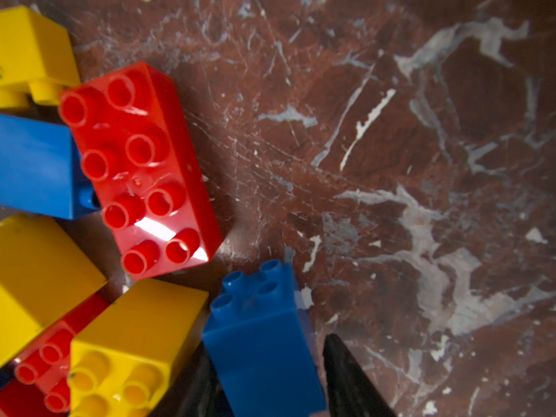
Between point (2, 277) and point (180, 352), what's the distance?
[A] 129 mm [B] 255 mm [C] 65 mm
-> [C] 65 mm
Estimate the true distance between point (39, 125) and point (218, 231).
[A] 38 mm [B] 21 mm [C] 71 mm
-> [C] 71 mm
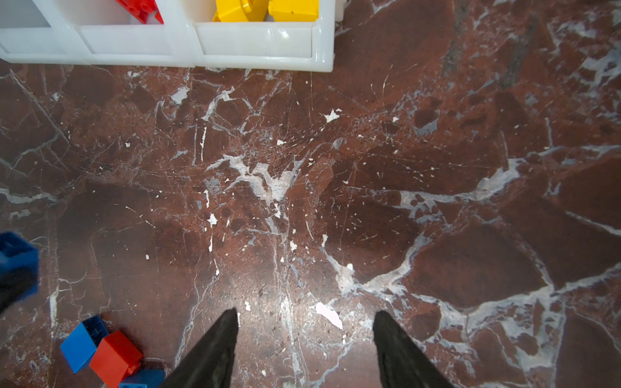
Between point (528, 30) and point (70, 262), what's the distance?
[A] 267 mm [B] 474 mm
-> [B] 474 mm
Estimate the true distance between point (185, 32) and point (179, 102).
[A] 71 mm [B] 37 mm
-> [A] 71 mm
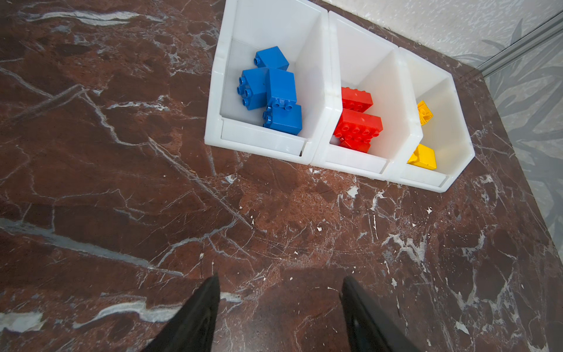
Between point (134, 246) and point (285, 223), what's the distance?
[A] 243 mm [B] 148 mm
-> [B] 148 mm
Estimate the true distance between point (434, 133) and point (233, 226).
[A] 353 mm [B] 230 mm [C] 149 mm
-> [A] 353 mm
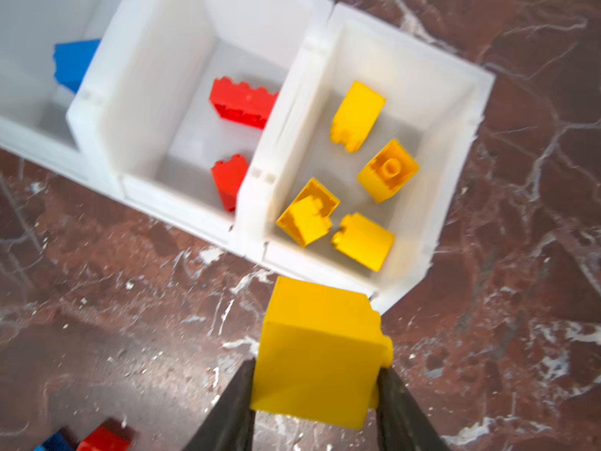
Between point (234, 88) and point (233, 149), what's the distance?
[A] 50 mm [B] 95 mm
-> [A] 50 mm
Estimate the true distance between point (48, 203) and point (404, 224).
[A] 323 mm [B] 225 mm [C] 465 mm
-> [A] 323 mm
